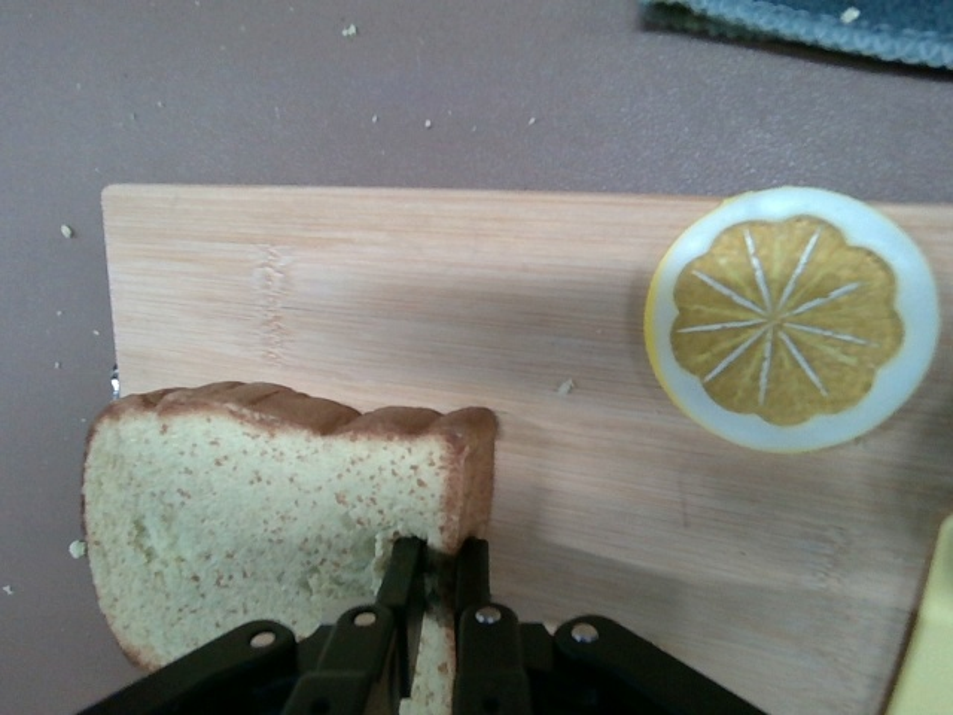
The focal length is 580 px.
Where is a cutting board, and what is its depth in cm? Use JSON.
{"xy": [769, 566], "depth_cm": 14.1}
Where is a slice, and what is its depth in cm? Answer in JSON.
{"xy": [243, 502], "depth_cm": 16.9}
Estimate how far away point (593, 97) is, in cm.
14.6
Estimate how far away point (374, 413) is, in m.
0.164
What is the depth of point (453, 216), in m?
0.152
